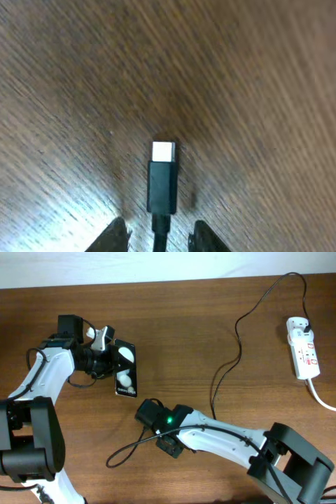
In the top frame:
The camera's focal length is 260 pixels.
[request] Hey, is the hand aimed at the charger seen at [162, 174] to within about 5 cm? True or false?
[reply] true
